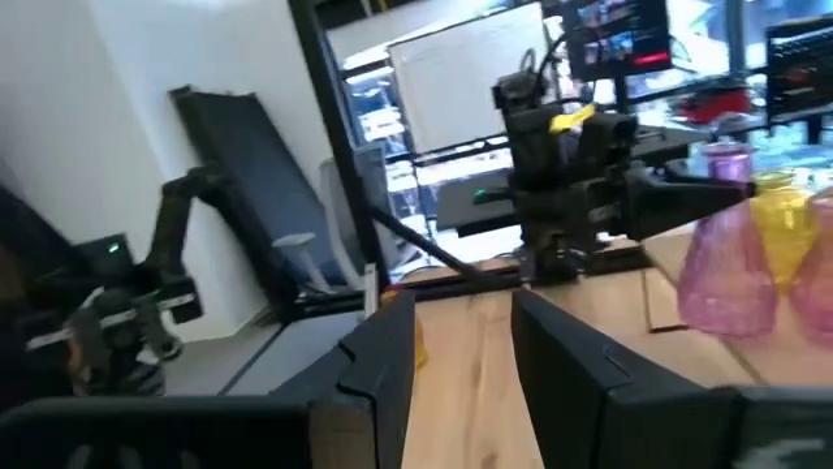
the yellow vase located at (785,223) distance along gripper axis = 26.6 cm
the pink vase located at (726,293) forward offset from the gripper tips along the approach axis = 19.5 cm
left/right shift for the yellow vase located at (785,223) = 31.7 cm to the right
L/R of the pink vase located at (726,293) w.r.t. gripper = right
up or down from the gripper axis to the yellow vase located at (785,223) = down
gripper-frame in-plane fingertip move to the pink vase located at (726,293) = 22.4 cm to the right, 10.2 cm down
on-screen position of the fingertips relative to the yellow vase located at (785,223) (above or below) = below
